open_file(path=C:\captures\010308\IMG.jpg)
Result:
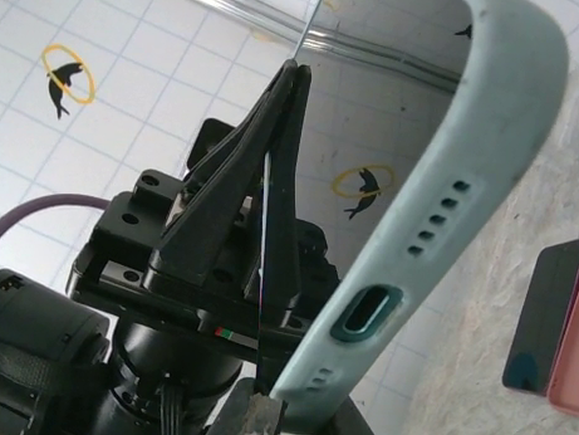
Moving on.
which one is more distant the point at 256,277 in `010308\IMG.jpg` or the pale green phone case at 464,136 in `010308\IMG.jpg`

point at 256,277 in `010308\IMG.jpg`

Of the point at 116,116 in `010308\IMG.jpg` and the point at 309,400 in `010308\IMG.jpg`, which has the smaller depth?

point at 309,400 in `010308\IMG.jpg`

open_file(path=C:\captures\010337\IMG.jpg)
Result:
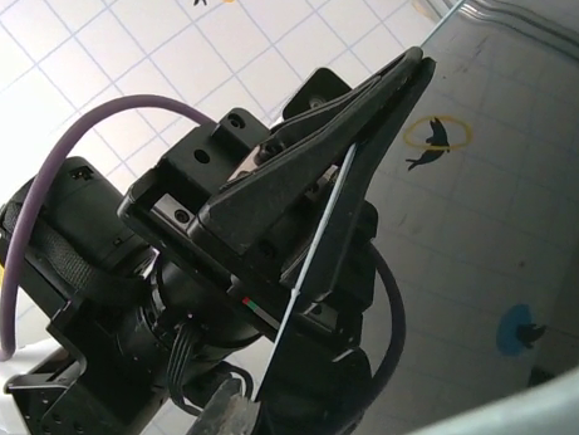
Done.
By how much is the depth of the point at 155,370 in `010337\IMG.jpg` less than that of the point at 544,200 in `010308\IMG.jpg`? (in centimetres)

34.0

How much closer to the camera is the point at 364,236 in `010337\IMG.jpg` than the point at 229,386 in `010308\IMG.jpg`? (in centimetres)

5.3

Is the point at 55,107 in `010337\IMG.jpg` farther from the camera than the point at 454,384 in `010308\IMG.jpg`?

yes

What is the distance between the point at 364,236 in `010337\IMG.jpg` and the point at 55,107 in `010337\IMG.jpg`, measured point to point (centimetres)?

67.2

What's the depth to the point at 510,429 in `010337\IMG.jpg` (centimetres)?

4.8

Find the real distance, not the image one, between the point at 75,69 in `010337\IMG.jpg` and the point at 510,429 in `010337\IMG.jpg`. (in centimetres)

77.2

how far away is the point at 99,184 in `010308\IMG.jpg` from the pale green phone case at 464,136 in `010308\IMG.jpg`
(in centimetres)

75.0

